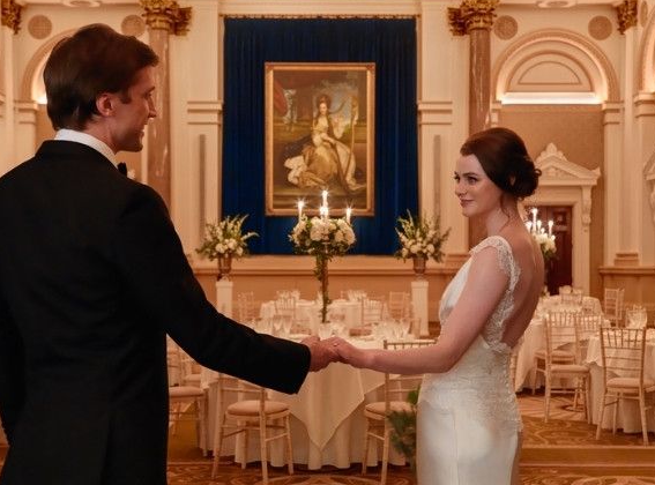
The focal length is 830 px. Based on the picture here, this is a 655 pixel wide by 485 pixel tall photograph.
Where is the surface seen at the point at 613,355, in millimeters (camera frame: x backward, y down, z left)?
(-7689, 1040, -2645)

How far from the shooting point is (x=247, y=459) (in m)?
6.51

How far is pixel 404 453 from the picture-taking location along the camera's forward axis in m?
3.09

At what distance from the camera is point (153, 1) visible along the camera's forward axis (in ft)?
45.2

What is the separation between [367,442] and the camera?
247 inches

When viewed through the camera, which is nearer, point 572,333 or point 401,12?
point 572,333

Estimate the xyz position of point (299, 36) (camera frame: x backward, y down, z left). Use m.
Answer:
(-14.71, -3.67, 0.50)

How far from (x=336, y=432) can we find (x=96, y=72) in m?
4.83

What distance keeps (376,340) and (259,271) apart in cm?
752

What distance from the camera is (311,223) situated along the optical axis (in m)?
7.07

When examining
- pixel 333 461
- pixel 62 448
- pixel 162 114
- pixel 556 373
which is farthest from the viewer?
pixel 162 114

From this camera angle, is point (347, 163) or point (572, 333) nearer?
point (572, 333)

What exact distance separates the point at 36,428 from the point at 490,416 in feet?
4.54

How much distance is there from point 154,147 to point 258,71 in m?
2.34

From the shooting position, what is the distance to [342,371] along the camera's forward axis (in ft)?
20.1

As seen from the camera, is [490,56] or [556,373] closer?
[556,373]

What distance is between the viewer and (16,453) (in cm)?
192

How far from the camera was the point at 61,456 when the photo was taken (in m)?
1.86

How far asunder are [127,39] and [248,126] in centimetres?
1276

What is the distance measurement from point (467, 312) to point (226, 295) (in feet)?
27.4

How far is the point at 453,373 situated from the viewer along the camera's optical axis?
2.63 metres

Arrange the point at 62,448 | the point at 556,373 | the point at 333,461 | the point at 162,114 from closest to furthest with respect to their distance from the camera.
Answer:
the point at 62,448
the point at 333,461
the point at 556,373
the point at 162,114

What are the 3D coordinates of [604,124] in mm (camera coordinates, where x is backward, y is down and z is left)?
(-14523, -2067, -4837)
